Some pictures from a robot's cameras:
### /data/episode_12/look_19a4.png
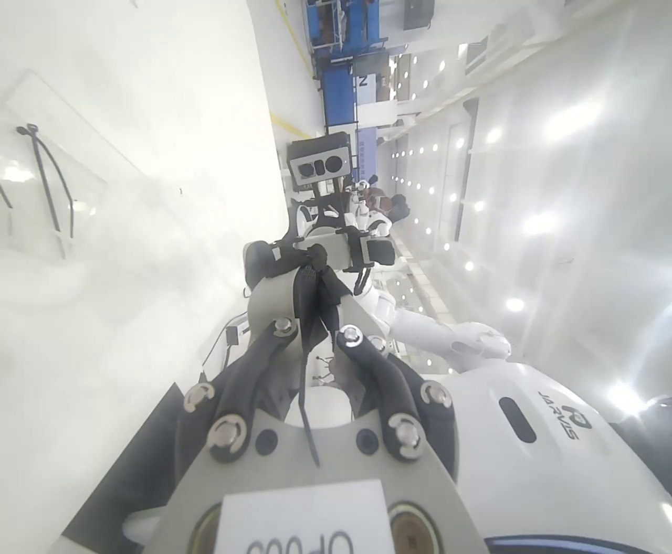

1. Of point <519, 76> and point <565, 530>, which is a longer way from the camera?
Point <519, 76>.
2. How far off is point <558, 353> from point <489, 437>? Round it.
Around 5.2 metres.
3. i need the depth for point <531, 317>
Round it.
Around 4.3 metres.
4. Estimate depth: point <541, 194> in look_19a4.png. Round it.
Around 3.9 metres.
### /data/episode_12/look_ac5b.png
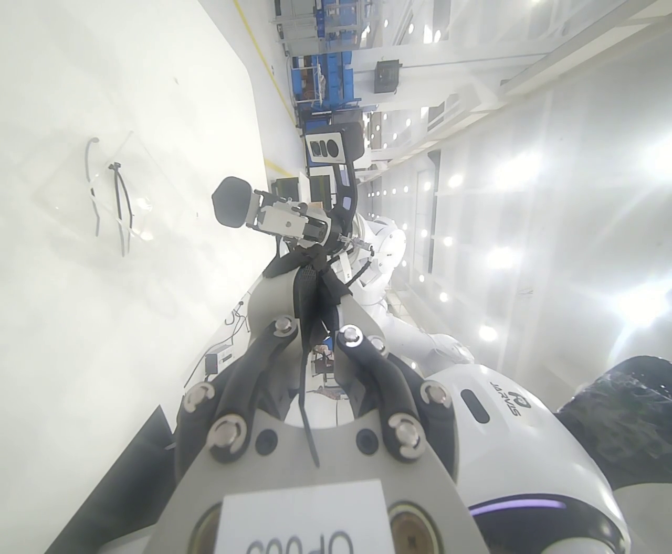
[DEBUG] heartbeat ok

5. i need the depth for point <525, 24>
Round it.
Around 3.6 metres.
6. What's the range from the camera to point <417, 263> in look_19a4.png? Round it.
Around 6.6 metres.
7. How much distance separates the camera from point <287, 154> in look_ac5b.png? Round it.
Around 4.6 metres.
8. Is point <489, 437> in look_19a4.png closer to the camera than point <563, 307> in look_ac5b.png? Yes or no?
Yes.
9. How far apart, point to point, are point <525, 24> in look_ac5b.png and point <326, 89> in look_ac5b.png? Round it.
Around 3.4 metres.
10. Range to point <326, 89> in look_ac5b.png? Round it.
Around 5.1 metres.
